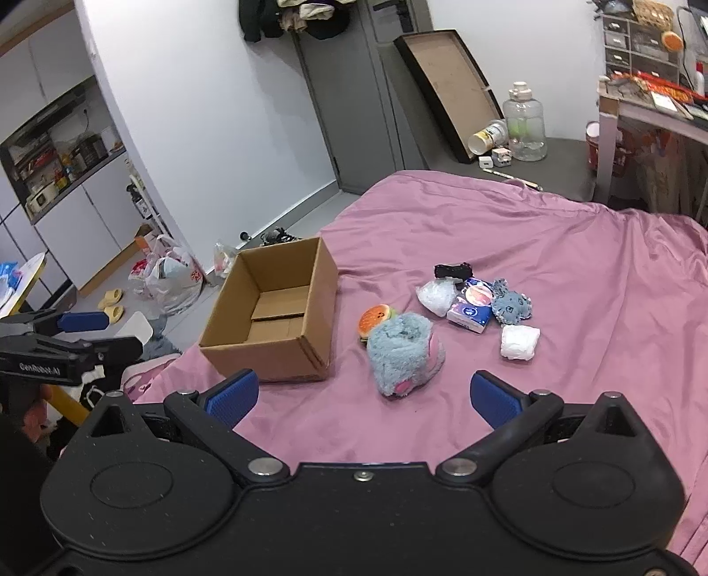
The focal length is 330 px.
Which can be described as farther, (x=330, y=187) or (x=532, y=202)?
(x=330, y=187)

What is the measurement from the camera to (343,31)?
114.4 centimetres

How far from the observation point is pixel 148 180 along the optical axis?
1.187 meters

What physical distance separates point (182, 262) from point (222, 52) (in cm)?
101.4

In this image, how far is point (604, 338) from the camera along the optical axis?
32.7cm

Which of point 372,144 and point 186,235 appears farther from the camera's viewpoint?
point 372,144

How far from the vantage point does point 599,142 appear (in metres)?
0.526

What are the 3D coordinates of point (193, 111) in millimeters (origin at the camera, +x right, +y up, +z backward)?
(-749, 796, -1157)

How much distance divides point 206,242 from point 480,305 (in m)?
1.394

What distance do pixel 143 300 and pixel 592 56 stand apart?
2.336 metres

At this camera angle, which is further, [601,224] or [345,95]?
[345,95]

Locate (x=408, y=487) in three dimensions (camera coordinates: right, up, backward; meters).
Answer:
(0.008, -0.035, -0.052)

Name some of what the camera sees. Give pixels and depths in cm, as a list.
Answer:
- pale blue fuzzy plush [404, 350]: 36.2 cm
- bed [575, 266]: 44.8 cm
- dark blue tissue pack [471, 305]: 42.9 cm
- grey-blue plush [510, 305]: 41.2 cm
- plain brown cardboard box [276, 315]: 54.6 cm

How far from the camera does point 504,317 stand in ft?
1.329

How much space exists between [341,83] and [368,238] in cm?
118.5

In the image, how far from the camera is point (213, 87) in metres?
1.169

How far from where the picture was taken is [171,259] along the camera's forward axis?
132.0 cm

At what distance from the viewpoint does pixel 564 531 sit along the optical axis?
34 millimetres
